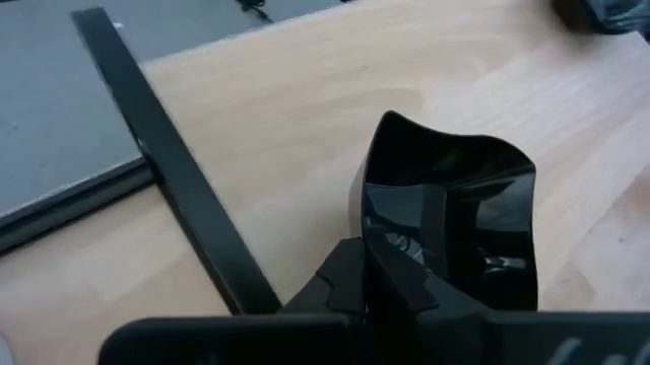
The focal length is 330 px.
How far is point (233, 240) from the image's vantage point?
127mm

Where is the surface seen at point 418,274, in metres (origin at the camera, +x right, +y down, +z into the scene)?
(0.021, 0.020, 0.074)

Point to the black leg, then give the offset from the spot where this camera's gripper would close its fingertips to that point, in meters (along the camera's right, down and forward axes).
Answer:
(174, 183), offset (-0.070, -0.020, 0.018)

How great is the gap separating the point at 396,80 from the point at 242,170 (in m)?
0.098

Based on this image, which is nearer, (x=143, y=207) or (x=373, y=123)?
(x=373, y=123)

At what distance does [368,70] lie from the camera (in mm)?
176

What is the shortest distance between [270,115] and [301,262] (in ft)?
0.221

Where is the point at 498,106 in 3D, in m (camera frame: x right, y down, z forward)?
(0.102, -0.047, 0.196)

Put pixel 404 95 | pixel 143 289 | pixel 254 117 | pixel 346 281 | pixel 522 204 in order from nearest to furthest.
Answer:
pixel 346 281, pixel 522 204, pixel 254 117, pixel 404 95, pixel 143 289

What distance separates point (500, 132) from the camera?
0.189 meters

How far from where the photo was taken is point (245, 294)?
12.3 centimetres

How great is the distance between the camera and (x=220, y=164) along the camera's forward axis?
137 millimetres

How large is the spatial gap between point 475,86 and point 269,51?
0.401 feet

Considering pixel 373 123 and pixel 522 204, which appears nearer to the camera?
pixel 522 204

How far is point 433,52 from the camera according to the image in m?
0.194

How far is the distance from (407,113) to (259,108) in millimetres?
78

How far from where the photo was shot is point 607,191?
20.2 centimetres

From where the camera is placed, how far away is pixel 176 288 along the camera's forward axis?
0.813ft
